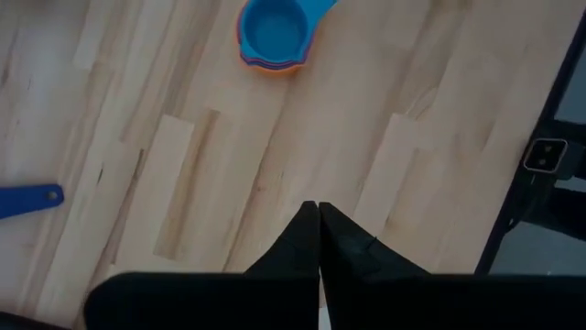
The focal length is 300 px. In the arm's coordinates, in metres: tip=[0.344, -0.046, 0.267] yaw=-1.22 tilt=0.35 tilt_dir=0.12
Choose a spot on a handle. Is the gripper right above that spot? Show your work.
Handle: at (23, 200)
Where the gripper would land: (286, 180)
Gap right in the image ≈ -0.317 m
Gap up in the image ≈ -0.022 m
Image right, in the arm's axes = (cos(yaw), sin(yaw)) = (cos(-1.22), sin(-1.22)) = (0.344, -0.939)
Image up, in the arm's axes = (-sin(yaw), cos(yaw)) = (0.939, 0.344)
Move = gap right × image right + gap up × image up = -0.317 × (0.344, -0.939) + (-0.022) × (0.939, 0.344) = (-0.130, 0.290) m
Goal = tip + move = (0.344, -0.046) + (-0.130, 0.290) = (0.214, 0.244) m
Length of the move = √((-0.130)² + 0.290²) = 0.318 m
Lined up (within 0.02 m)? 0.318 ≥ 0.02, so no
